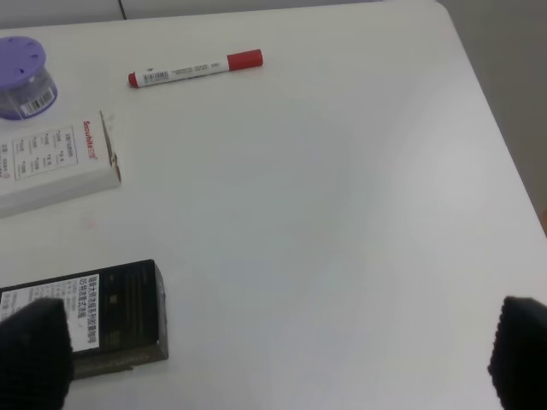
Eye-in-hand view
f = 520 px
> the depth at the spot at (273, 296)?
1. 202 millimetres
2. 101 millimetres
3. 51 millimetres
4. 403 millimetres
4. 403 millimetres
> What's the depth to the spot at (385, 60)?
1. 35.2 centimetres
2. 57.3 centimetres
2. 57.3 centimetres
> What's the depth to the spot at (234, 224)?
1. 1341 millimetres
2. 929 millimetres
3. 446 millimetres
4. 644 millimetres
3. 446 millimetres
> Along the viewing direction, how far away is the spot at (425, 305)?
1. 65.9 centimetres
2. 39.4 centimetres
2. 39.4 centimetres
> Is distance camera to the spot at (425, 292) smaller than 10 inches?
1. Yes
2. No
2. No
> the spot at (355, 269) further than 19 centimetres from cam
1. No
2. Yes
2. Yes
